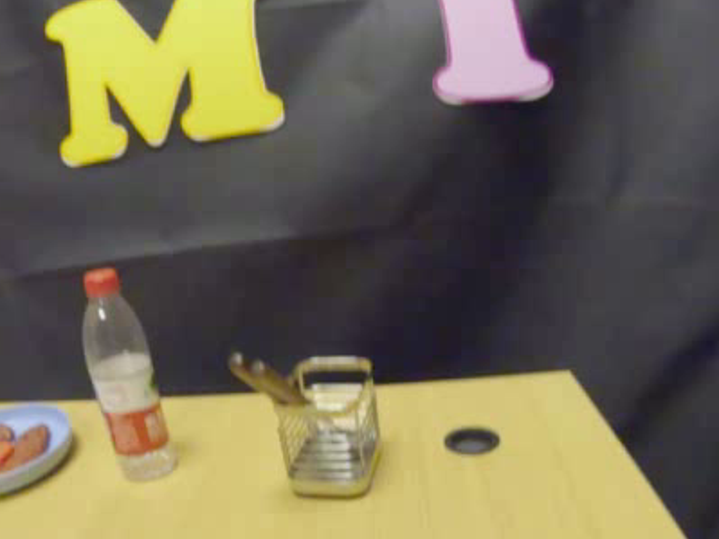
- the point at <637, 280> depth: 0.781 metres
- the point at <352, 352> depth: 0.838 metres
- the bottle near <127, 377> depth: 0.502 metres
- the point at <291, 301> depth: 0.825 metres
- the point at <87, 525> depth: 0.437 metres
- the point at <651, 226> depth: 0.760 metres
